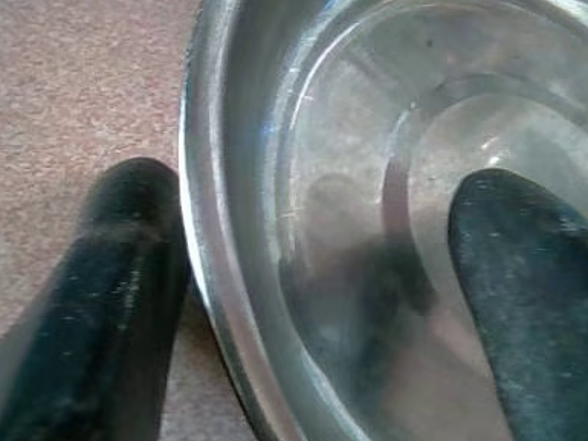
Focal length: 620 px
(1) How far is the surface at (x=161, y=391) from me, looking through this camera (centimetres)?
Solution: 8.3 cm
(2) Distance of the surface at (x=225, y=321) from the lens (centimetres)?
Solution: 7.5 cm
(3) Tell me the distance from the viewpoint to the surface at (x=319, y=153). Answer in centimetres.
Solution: 12.9 cm
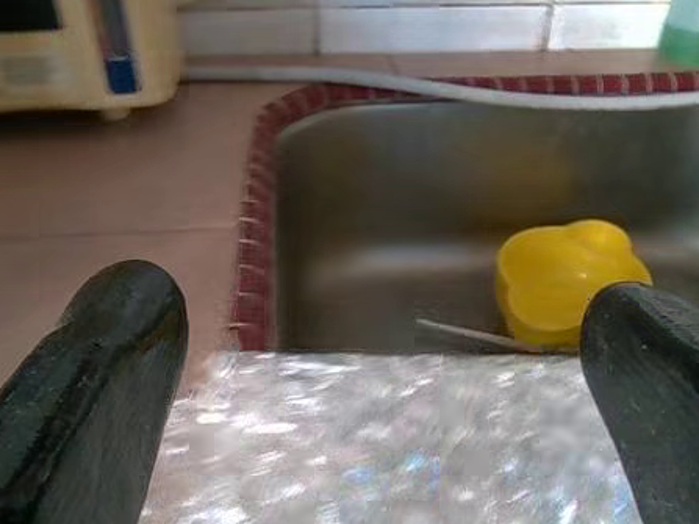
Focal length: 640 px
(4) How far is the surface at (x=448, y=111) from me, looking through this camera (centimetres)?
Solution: 45.1 cm
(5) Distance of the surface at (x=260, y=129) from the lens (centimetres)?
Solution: 39.1 cm
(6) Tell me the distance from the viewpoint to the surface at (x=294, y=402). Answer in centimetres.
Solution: 14.8 cm
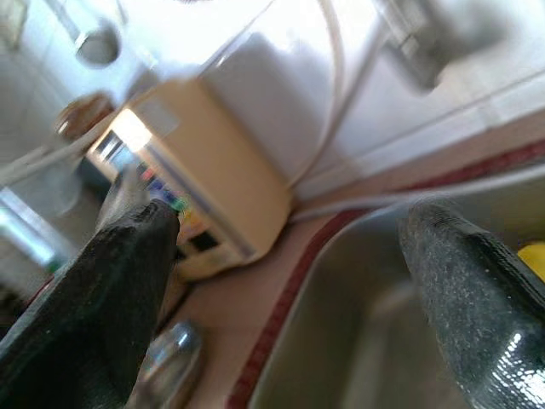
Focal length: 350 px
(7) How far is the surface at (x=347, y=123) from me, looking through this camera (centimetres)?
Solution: 47.0 cm
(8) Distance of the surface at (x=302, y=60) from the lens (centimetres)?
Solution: 44.3 cm
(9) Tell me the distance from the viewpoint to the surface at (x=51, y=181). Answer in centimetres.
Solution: 55.3 cm
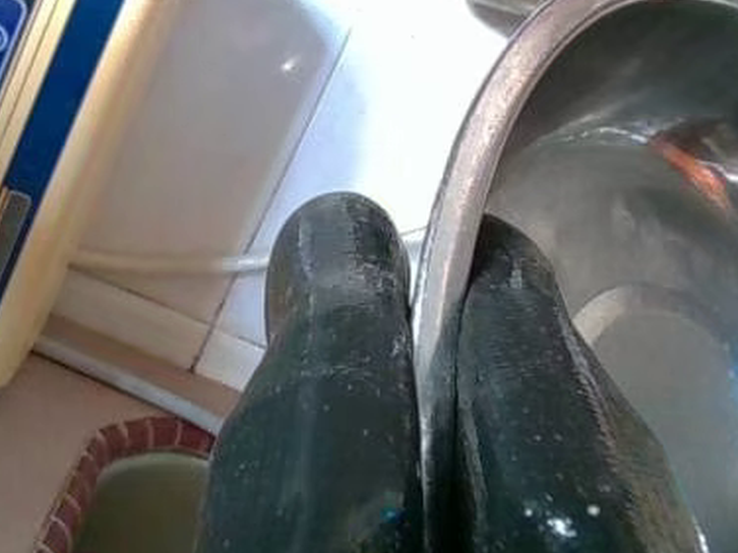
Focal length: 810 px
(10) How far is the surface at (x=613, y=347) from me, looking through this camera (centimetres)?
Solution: 16.2 cm
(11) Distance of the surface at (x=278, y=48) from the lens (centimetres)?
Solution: 50.6 cm
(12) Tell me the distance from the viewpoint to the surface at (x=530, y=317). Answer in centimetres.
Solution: 7.4 cm
